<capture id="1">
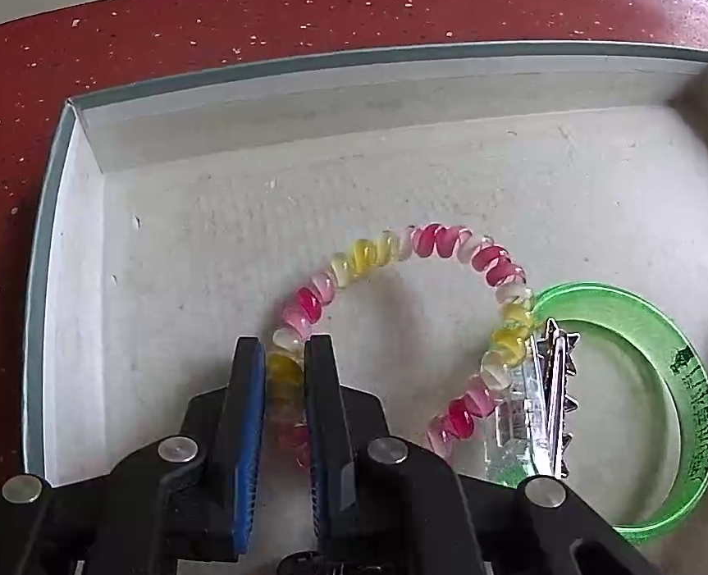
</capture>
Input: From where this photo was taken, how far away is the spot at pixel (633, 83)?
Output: 19.3 centimeters.
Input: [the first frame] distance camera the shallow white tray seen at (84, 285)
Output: 13.2 centimeters.
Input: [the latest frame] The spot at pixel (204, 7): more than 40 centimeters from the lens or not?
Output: Nope.
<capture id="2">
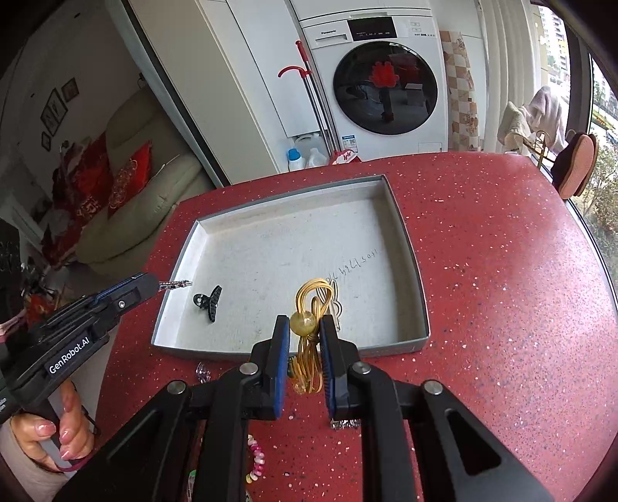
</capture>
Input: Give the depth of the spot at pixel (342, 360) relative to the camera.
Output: 7.9 centimeters.
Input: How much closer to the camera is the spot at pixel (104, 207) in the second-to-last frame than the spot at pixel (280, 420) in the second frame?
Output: 2.9 centimeters.
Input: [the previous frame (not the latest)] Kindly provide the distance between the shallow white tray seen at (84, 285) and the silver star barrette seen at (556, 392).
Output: 13.4 centimeters.
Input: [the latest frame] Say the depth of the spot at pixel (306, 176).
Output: 39.4 centimeters.
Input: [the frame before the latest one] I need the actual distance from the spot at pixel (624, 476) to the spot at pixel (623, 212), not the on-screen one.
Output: 9.6 centimeters.
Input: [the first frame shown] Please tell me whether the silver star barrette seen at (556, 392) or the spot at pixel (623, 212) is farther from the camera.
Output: The spot at pixel (623, 212).
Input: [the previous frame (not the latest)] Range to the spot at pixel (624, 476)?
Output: 12.6 centimeters.
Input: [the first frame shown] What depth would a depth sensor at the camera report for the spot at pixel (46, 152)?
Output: 16.7 centimeters.
